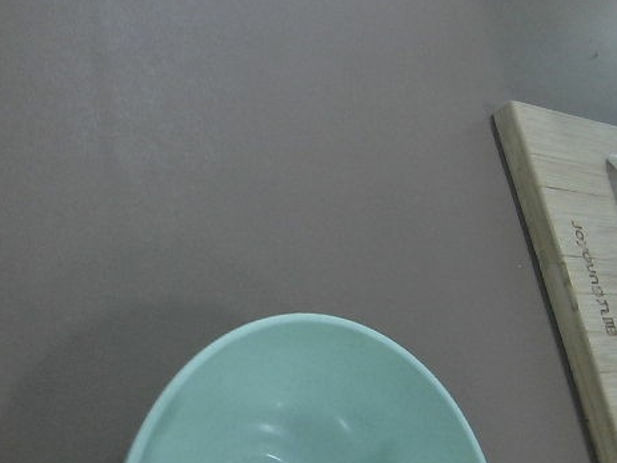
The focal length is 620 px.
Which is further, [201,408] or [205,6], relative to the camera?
[205,6]

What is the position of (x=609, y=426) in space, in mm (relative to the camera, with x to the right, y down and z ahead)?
(159, 103, 338)

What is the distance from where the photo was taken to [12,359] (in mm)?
203

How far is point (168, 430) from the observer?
7.66 inches

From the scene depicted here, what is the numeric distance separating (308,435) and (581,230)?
242mm

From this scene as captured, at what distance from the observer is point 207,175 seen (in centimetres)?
27.6

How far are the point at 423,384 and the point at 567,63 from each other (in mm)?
377

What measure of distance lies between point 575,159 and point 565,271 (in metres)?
0.091

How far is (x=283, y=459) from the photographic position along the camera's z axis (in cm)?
22.9

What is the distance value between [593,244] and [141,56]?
0.935 feet

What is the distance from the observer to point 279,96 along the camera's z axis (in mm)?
319

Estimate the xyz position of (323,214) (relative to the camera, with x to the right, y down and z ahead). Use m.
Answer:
(0.007, -0.008, 0.303)

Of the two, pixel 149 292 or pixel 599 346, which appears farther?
pixel 599 346

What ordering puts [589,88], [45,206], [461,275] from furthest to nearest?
[589,88], [461,275], [45,206]

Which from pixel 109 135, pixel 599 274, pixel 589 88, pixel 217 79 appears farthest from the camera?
pixel 589 88

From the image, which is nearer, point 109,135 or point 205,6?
point 109,135

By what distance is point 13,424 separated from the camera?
19.6cm

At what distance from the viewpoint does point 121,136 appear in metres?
0.260

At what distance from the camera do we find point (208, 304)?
25.1cm

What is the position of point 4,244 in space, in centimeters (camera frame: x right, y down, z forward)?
(-10.9, 0.5, 21.6)

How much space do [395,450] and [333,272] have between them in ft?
0.300

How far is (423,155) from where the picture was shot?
0.362 m

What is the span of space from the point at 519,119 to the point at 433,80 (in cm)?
5.9
